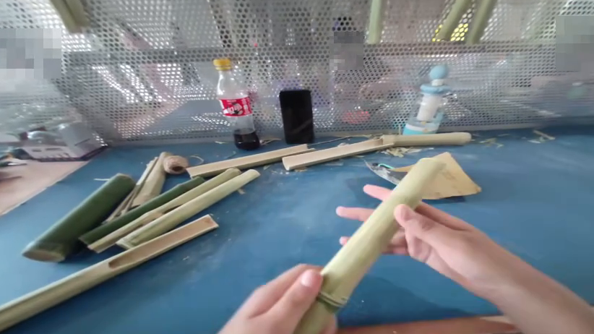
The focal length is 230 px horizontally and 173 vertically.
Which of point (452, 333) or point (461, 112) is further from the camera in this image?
point (461, 112)

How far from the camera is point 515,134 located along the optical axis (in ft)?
1.929

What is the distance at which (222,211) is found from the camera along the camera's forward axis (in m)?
0.380

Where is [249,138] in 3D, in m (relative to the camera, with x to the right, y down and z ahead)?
(-0.114, -0.088, 0.584)

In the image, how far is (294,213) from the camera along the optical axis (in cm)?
35.8

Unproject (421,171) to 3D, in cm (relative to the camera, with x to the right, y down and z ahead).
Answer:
(11.1, 0.5, 19.8)

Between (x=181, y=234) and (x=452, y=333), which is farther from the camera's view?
(x=181, y=234)

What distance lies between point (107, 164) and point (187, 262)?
0.449 metres

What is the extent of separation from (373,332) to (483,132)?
691 millimetres

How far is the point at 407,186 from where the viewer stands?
0.632 feet

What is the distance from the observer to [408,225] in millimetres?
168

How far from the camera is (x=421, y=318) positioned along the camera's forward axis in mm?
194

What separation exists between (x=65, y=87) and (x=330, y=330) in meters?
0.768

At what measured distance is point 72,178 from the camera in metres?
0.515

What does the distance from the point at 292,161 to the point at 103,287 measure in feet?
1.252

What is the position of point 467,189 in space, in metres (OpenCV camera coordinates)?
(0.281, 0.048, 0.352)

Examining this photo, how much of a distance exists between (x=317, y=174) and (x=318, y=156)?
2.76 inches

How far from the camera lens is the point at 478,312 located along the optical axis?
0.643 feet

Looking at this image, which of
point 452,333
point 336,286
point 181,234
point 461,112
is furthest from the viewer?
point 461,112

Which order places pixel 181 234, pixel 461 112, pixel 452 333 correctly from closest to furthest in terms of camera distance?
pixel 452 333
pixel 181 234
pixel 461 112

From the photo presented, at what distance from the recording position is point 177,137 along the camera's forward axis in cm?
68.9

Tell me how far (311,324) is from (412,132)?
589mm
